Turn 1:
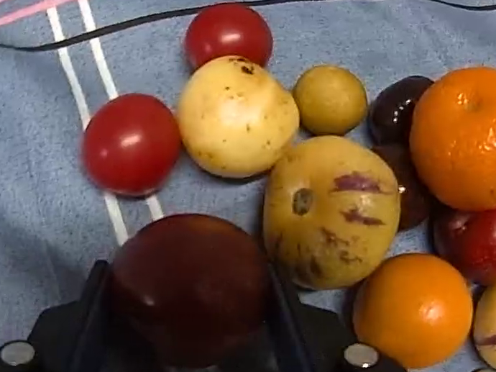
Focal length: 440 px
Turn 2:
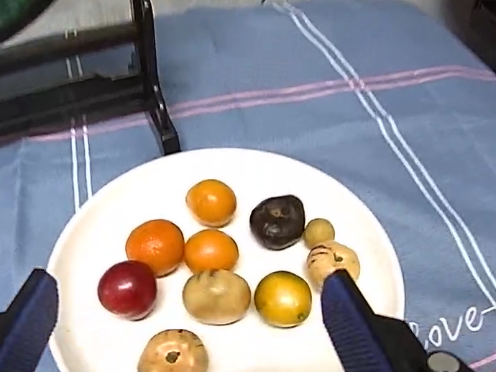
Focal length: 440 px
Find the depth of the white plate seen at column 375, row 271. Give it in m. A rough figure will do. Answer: 0.30
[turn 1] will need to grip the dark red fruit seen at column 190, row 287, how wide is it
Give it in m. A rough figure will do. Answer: 0.04
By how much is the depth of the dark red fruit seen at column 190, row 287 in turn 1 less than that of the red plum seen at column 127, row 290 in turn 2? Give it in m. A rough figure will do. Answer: 0.18
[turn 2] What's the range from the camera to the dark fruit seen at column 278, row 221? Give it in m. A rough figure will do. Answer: 0.33
